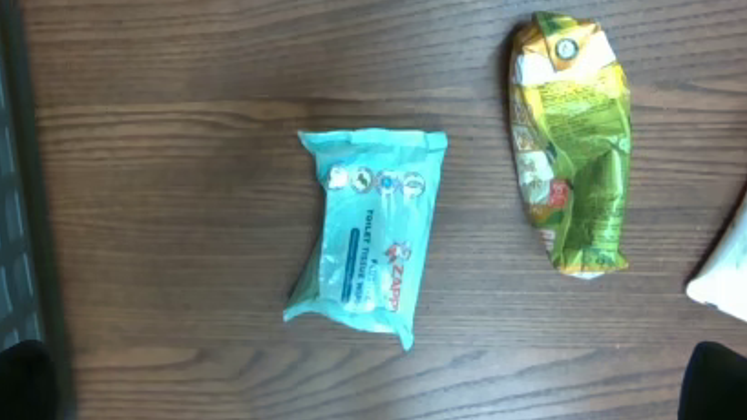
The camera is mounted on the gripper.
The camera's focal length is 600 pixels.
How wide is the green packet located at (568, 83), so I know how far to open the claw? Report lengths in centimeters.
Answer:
6.2 centimetres
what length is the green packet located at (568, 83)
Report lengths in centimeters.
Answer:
13.0 centimetres
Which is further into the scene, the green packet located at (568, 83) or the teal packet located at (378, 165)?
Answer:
the teal packet
